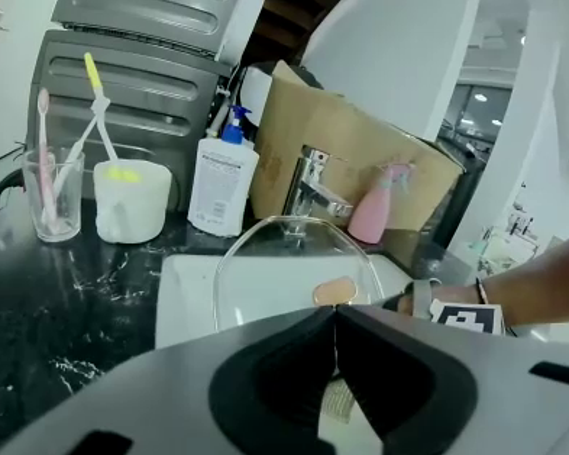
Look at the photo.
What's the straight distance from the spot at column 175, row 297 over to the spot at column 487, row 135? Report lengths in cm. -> 635.3 centimetres
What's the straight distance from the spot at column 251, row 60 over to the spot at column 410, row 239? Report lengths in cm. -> 229.5 centimetres
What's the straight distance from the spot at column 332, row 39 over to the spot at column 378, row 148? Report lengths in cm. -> 175.0 centimetres
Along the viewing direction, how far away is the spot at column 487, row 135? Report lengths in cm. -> 356.3 centimetres
